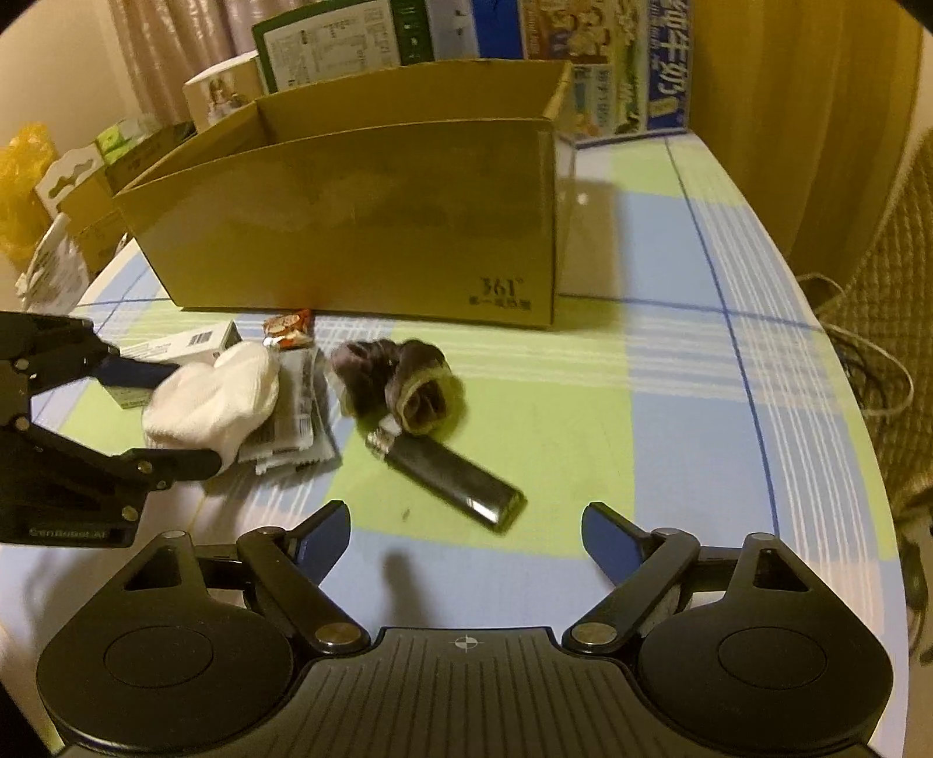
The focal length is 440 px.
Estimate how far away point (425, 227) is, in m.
0.22
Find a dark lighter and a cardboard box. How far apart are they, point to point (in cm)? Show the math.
Dark lighter: pixel (432, 464), depth ≈ 20.4 cm
Cardboard box: pixel (403, 201), depth ≈ 21.1 cm
Gap in the image plane ≈ 13.6 cm
Depth gap = 21.1 − 20.4 = 0.7 cm
Distance = √(gap in the image plane² + depth gap²) = √(13.6² + 0.7²) = 13.6 cm
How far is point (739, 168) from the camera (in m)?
0.54
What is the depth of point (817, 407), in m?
0.20
